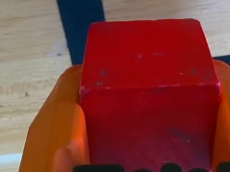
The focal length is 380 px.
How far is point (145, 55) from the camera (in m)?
0.116
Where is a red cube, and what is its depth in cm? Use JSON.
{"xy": [147, 86], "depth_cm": 10.5}
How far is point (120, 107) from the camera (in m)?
0.108
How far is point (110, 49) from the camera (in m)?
0.120
